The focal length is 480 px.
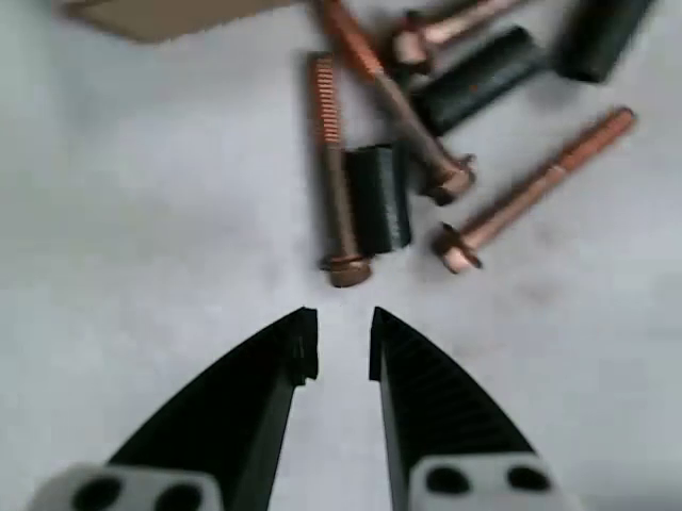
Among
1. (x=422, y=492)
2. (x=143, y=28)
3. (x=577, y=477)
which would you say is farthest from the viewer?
(x=577, y=477)

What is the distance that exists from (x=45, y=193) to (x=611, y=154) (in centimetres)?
19.8

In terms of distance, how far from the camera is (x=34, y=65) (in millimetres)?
163

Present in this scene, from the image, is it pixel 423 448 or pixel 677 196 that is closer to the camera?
pixel 423 448

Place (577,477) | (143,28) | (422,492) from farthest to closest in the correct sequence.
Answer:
1. (577,477)
2. (143,28)
3. (422,492)

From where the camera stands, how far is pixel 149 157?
0.553 ft

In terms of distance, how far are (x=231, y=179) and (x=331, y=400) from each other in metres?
0.093

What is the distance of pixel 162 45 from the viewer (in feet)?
0.523

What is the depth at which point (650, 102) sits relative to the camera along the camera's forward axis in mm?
159

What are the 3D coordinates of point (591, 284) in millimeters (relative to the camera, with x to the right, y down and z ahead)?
(90, 11, 174)

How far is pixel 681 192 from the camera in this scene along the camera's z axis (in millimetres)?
166

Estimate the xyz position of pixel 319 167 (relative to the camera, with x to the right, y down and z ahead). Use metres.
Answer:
(-0.008, -0.030, 0.167)

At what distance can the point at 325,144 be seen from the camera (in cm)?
15.5

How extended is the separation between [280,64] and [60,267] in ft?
0.361

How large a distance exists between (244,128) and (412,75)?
59 millimetres

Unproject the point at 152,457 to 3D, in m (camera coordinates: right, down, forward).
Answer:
(-0.032, 0.035, 0.083)

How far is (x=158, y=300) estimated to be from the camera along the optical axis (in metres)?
0.181

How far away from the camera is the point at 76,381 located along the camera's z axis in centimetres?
19.1

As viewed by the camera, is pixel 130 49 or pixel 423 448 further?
pixel 130 49

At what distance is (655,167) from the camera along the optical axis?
0.538 feet

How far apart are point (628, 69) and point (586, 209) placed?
0.046 metres

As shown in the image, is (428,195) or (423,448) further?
(428,195)

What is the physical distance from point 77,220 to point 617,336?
0.203 meters
